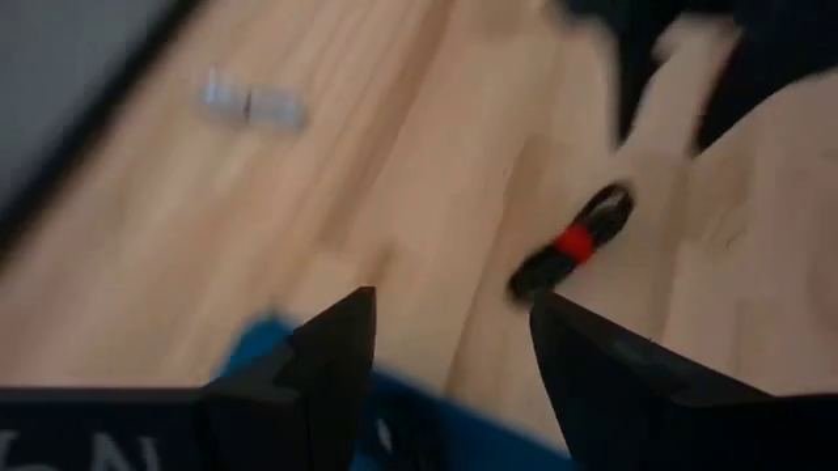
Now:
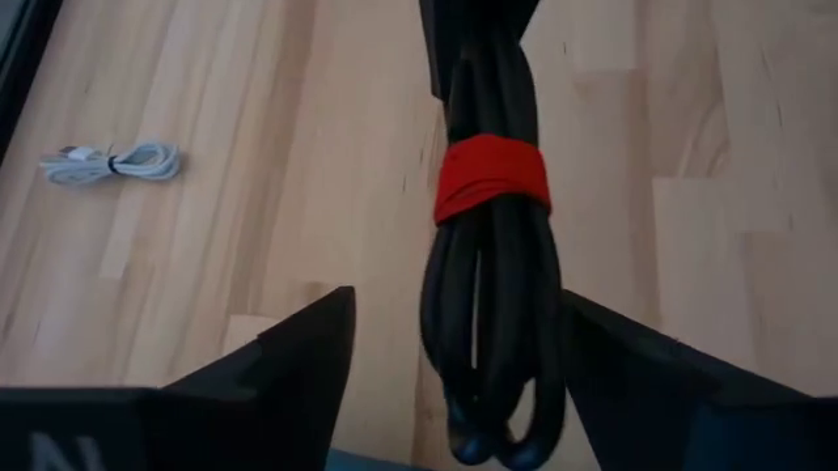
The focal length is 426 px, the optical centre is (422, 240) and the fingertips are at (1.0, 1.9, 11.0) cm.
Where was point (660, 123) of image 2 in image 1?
[695, 203]
